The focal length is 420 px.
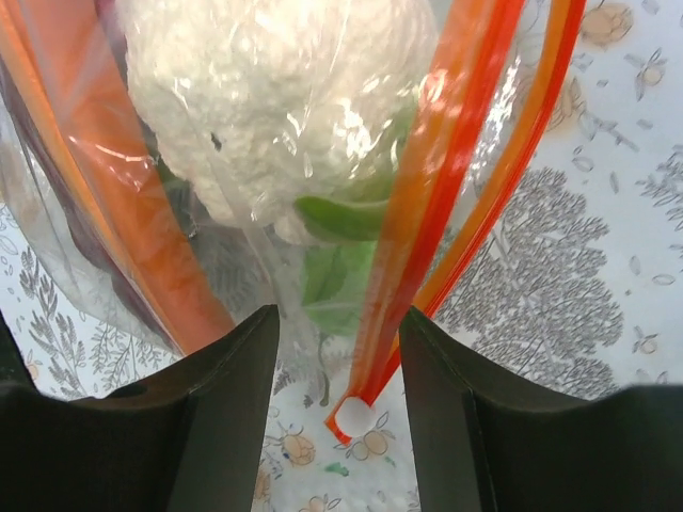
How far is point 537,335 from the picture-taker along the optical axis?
192mm

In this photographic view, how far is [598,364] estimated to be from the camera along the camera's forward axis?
18.6 centimetres

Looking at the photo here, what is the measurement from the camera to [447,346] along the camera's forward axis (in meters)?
0.10

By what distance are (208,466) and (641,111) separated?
0.21 m

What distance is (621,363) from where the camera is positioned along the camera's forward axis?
0.601 feet

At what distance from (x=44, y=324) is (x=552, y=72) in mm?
331

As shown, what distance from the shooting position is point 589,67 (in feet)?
0.60

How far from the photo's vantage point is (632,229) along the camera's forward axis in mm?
180

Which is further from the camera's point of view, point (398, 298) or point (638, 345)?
point (638, 345)

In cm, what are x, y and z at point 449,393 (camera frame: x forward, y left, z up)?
(7.9, -2.0, -2.5)

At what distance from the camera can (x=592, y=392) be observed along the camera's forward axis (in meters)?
0.19

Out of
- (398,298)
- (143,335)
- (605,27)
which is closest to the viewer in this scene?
(398,298)

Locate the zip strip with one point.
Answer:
(427, 203)

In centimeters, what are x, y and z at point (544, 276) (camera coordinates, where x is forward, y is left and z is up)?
(19.0, -9.3, -0.7)

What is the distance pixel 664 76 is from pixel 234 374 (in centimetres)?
20.7

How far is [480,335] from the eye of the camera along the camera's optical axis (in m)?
0.20

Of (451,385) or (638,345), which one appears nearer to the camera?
(451,385)

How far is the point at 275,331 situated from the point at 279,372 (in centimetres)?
9.5
